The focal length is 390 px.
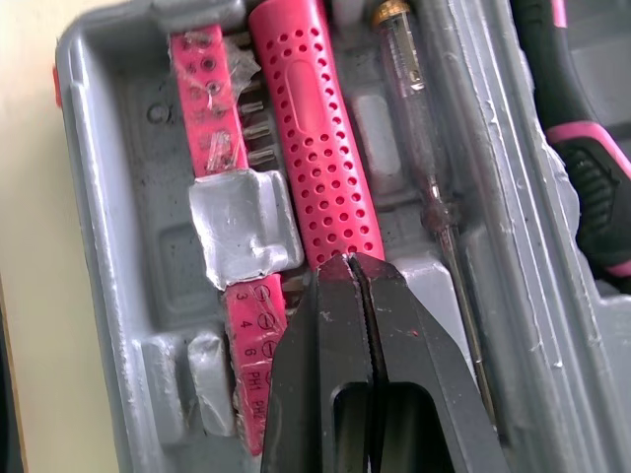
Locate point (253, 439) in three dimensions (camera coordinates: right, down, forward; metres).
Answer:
(-0.016, 0.054, 0.106)

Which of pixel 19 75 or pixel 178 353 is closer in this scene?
pixel 178 353

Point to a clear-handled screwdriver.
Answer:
(414, 98)

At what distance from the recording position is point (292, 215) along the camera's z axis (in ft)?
0.379

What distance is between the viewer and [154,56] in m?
0.125

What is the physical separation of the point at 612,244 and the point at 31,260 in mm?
183

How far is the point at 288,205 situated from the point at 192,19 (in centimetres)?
6.4

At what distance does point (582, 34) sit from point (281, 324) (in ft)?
0.400

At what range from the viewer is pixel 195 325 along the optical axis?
0.386ft

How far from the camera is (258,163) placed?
118 mm

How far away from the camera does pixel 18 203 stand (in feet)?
0.459

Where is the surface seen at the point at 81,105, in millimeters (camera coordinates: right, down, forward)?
(-69, -40, 115)

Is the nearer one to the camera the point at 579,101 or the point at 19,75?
the point at 579,101

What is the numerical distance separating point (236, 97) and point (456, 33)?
0.065 m

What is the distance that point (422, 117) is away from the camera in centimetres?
11.3

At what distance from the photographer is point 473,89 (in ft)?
0.340

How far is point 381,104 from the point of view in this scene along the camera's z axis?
0.383 ft
